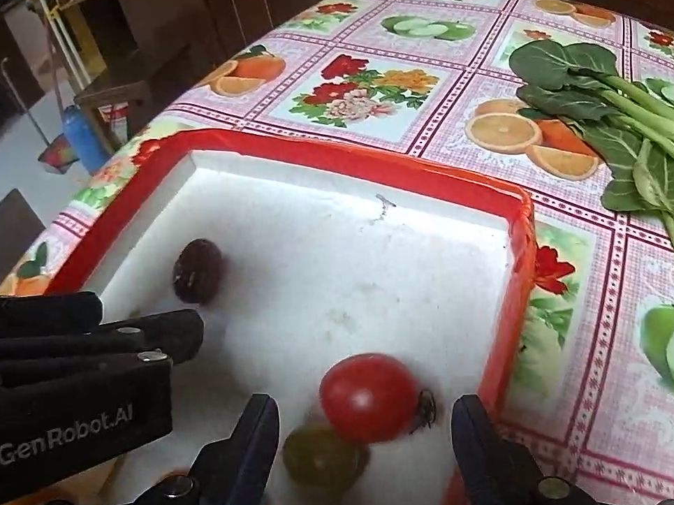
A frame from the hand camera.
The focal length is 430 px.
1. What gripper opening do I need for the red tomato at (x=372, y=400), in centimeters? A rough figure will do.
3 centimeters.
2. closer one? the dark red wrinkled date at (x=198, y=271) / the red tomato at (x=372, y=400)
The red tomato.
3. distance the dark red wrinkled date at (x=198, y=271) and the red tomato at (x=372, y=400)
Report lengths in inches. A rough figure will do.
4 inches.
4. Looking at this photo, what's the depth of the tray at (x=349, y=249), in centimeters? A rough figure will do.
20 centimeters.
